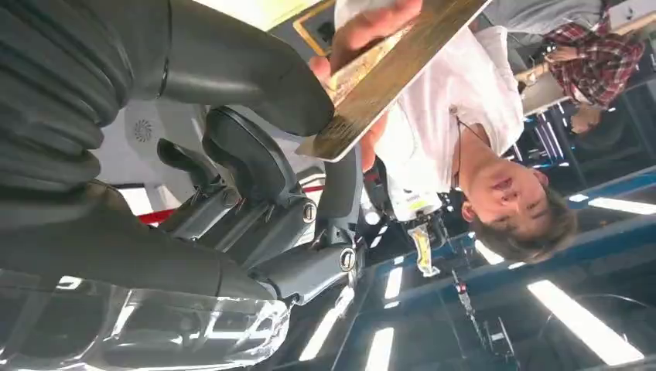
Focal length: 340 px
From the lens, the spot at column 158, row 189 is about 3.66 m away.
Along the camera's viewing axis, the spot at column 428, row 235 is 2.10 m out.
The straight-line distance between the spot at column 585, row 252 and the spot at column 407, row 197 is 2.76 m.
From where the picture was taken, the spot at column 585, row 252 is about 3.49 m away.
